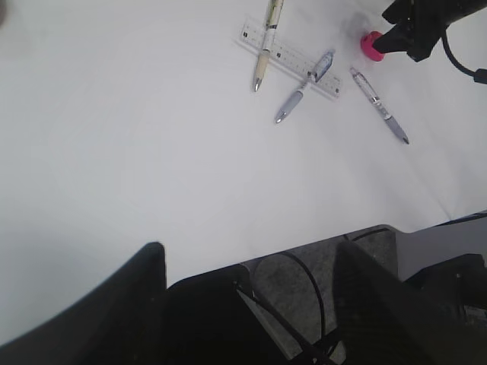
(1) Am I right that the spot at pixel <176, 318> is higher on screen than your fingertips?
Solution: no
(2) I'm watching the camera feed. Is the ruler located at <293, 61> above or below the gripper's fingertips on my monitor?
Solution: above
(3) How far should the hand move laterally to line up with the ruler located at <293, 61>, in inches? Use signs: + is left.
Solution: -2.4
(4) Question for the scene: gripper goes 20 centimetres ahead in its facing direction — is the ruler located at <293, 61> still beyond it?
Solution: yes
